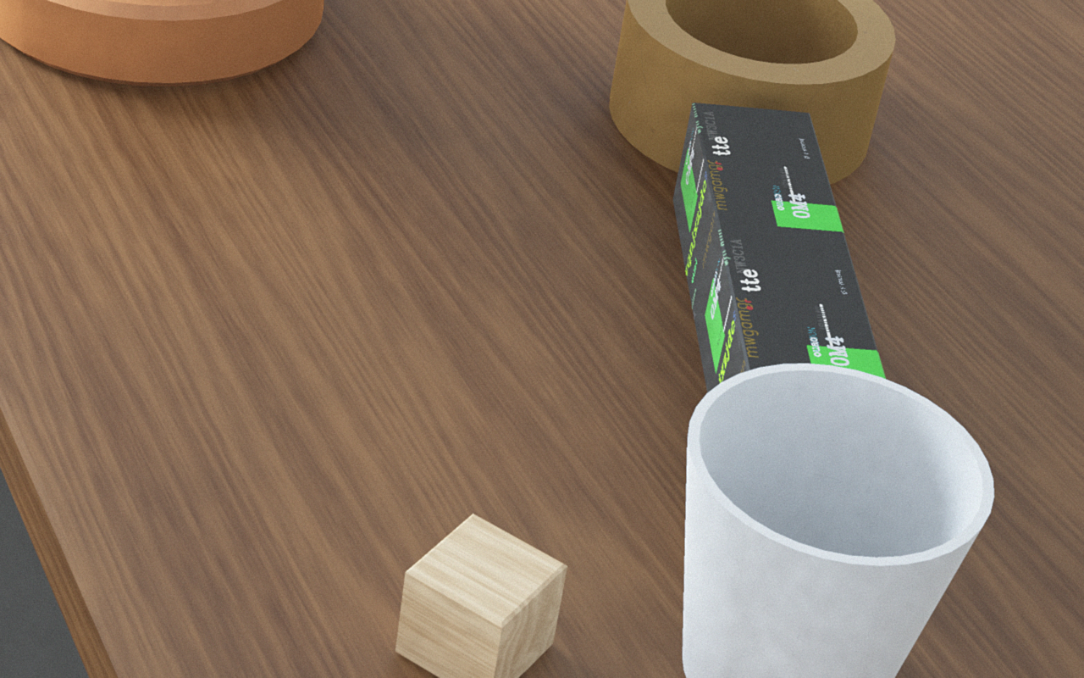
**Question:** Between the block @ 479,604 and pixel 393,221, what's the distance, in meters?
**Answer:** 0.231 m

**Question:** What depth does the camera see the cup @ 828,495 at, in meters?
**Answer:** 0.615 m

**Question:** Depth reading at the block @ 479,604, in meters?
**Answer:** 0.573 m

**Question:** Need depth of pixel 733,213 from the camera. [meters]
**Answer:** 0.724 m

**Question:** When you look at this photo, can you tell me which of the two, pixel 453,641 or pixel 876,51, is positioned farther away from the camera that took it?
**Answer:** Pixel 876,51

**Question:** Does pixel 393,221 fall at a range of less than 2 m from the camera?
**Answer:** Yes

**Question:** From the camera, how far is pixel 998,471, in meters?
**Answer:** 0.701 m

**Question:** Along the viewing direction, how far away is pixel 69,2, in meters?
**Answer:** 0.802 m

